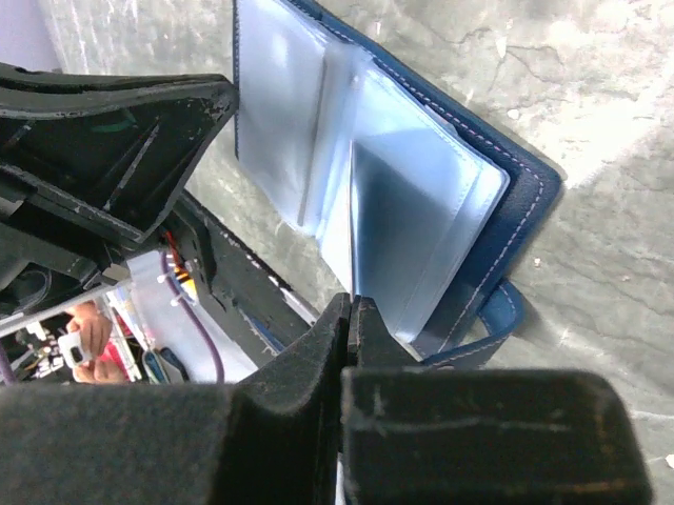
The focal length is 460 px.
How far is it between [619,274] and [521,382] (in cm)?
10.0

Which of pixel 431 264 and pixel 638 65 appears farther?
pixel 431 264

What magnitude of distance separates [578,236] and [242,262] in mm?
249

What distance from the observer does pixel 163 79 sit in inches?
8.15

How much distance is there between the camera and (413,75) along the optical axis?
0.14 metres

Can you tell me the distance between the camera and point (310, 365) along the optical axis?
8.9 cm

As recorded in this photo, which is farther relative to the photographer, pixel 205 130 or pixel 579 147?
pixel 205 130

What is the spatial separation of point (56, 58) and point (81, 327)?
2.598ft

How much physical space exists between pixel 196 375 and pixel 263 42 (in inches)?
21.57

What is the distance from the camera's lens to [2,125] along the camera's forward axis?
6.56 inches

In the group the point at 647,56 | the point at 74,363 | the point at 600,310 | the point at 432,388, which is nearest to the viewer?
the point at 432,388

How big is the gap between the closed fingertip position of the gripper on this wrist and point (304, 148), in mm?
75

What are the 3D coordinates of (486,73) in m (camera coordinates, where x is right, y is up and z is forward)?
(0.041, 0.050, 0.123)

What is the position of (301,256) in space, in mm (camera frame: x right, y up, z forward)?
(-19, -2, 255)

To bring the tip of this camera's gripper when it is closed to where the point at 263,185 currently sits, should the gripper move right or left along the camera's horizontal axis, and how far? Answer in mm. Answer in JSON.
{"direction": "left", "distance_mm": 43}

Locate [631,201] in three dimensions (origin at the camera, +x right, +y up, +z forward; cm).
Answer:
(7.1, 1.2, 10.4)

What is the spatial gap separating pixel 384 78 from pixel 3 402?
0.436ft

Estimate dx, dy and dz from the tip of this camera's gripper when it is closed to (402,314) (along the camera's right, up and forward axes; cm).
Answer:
(2.1, -0.7, 3.6)

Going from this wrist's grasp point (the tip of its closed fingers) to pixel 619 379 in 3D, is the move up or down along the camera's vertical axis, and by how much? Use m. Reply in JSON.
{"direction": "down", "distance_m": 0.019}

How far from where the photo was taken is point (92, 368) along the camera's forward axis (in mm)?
1168

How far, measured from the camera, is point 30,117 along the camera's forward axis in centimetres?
16.5

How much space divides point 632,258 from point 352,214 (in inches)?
4.09

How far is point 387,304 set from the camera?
0.19 m

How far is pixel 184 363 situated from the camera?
0.68m

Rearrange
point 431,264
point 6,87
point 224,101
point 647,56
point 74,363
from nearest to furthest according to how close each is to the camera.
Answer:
point 647,56, point 431,264, point 6,87, point 224,101, point 74,363

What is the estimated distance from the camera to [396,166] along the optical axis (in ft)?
0.51

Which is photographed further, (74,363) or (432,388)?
(74,363)
